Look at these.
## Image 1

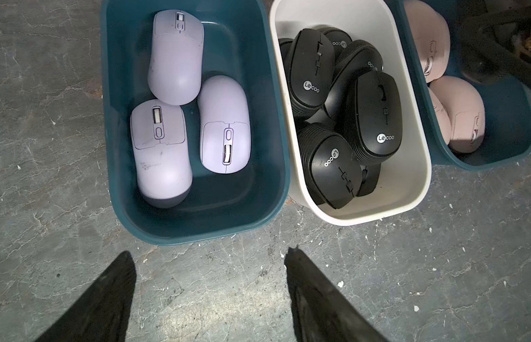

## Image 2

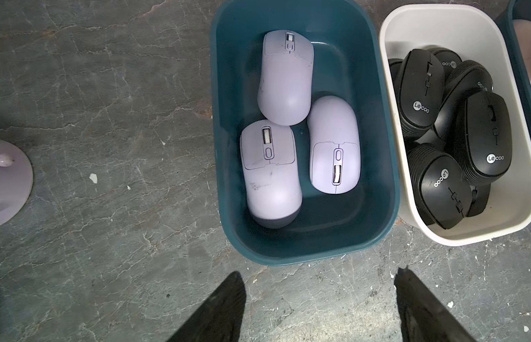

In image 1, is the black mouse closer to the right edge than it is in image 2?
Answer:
No.
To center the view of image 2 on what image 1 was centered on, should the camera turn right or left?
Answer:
Right.
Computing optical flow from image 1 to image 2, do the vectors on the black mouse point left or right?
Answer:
Right.
